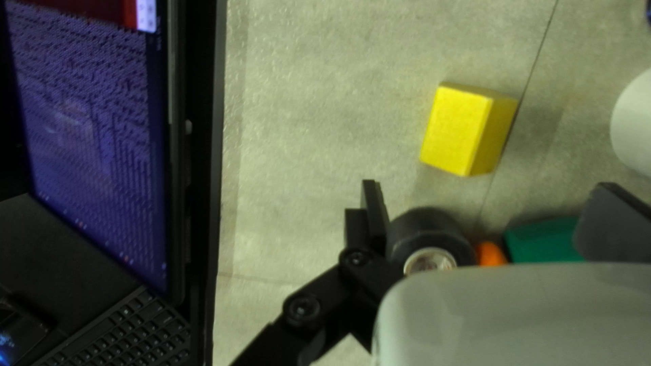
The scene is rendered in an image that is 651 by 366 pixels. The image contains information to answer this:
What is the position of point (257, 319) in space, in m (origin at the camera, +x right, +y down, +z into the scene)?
(-0.052, 0.104, 0.277)

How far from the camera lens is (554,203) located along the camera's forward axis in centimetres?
23.1

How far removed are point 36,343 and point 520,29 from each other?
70.3cm

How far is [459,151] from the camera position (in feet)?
0.598

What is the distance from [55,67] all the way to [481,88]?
0.271m

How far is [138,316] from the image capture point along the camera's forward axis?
493 mm

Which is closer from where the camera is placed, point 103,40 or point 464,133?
point 464,133

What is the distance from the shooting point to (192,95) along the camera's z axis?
21.3 cm

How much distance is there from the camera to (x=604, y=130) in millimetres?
212

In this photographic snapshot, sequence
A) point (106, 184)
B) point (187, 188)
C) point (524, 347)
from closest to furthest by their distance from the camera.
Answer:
point (524, 347)
point (187, 188)
point (106, 184)

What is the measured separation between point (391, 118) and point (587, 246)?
115 mm

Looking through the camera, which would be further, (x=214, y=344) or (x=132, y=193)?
(x=214, y=344)

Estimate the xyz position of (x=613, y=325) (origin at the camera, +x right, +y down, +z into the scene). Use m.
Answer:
(0.054, 0.026, 0.068)

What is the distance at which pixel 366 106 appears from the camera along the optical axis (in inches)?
8.33

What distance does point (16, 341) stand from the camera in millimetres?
531

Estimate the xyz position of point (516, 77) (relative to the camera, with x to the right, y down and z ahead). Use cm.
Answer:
(10.7, -5.9, 20.2)

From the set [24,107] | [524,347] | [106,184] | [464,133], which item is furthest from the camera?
[24,107]

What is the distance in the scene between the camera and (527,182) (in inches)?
8.89

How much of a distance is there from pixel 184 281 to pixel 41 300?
0.417 m

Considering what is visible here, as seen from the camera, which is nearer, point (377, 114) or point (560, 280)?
point (560, 280)

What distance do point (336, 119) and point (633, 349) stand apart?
0.173 m

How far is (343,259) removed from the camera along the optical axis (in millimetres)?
107

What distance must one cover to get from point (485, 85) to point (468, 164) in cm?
5.4
